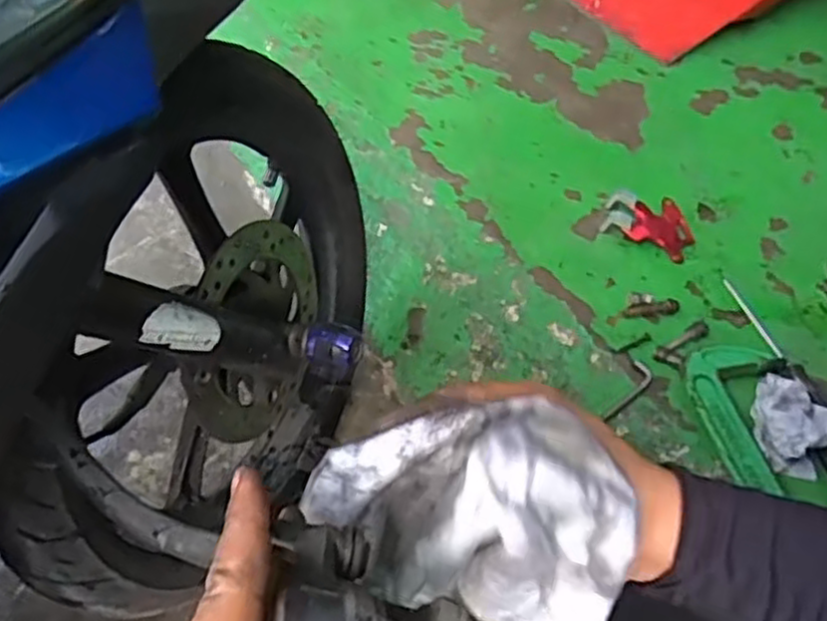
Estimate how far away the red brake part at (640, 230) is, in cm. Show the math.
Opposite edges: (605, 207), (694, 243)
True span ≈ 12.9 cm
Apparent span = √((694 - 605)² + (243 - 207)²) = 96 px
Focal length ≈ 740 px
Depth = focal length × true span / apparent span = 740 × 12.9 / 96 = 99.4 cm
